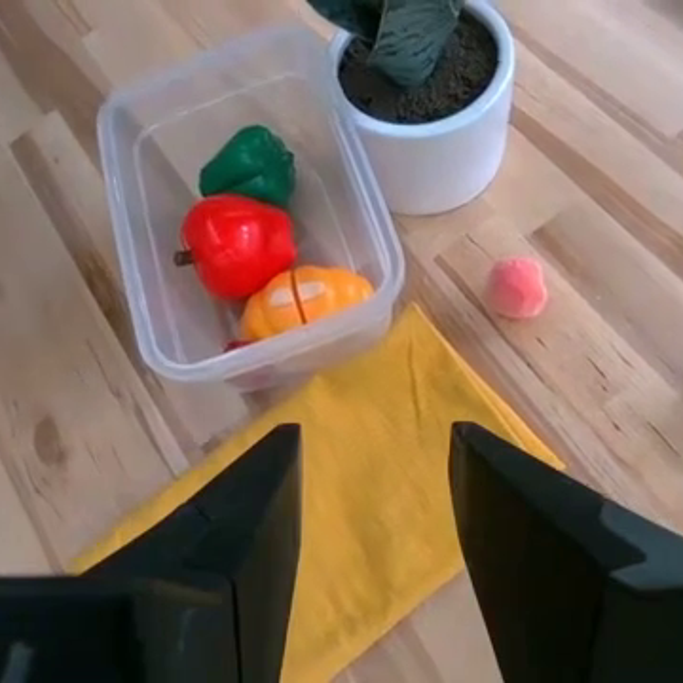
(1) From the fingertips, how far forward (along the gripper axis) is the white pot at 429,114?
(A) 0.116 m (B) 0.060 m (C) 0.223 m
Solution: (C)
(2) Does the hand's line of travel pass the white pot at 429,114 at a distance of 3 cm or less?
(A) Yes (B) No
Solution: (B)
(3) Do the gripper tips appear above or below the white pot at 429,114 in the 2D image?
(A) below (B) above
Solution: (A)
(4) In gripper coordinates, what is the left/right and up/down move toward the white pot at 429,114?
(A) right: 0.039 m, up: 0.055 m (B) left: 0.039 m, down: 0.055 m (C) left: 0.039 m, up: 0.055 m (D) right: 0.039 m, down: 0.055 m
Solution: (A)
